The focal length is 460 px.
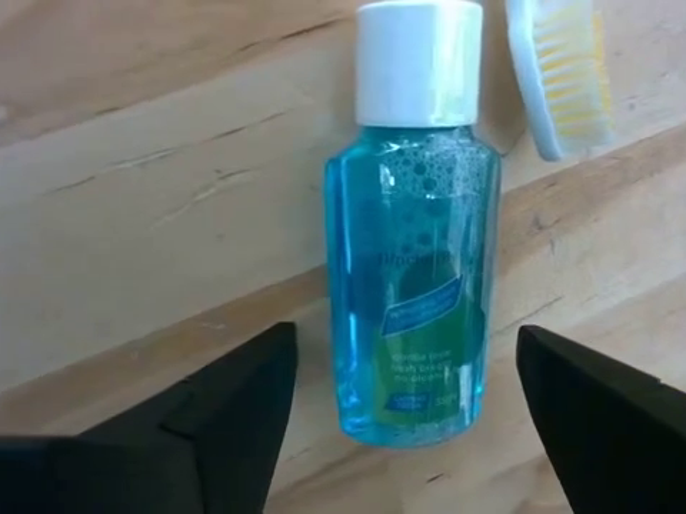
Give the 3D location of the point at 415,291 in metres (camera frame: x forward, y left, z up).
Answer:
(0.088, -0.014, -0.007)

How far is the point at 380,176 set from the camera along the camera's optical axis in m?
0.08

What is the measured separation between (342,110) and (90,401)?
0.279ft

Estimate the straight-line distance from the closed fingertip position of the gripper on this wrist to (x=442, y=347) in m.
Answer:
0.02

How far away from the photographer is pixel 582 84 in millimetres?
91

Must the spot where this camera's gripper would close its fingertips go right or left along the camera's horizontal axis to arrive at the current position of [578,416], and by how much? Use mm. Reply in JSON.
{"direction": "right", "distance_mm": 26}

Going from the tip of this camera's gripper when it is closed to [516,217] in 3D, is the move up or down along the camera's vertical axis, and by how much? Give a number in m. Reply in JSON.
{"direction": "up", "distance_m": 0.030}

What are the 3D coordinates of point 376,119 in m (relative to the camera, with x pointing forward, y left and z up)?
(0.085, -0.006, 0.025)

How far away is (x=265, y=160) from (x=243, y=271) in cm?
2.5

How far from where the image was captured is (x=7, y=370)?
0.326ft

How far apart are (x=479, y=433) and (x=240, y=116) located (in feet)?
0.36

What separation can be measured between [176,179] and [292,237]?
0.03m

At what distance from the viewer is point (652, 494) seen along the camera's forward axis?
0.06m

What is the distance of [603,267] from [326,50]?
0.306 ft

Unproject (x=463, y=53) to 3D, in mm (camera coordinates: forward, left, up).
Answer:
(81, -21, 36)

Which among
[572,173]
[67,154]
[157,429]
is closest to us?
[157,429]

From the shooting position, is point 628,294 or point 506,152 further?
point 628,294

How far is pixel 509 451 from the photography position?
14.1 cm

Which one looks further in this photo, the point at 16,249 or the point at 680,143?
the point at 680,143

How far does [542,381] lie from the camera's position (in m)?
0.09

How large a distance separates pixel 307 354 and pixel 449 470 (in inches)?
2.48

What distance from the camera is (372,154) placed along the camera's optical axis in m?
0.08

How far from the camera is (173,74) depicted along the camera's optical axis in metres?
0.09

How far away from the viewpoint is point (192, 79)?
0.09 metres

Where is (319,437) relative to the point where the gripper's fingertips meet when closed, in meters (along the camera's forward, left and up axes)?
(0.015, 0.022, -0.028)

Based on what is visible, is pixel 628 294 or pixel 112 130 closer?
pixel 112 130

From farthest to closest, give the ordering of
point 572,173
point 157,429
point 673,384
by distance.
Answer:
point 673,384 > point 572,173 > point 157,429
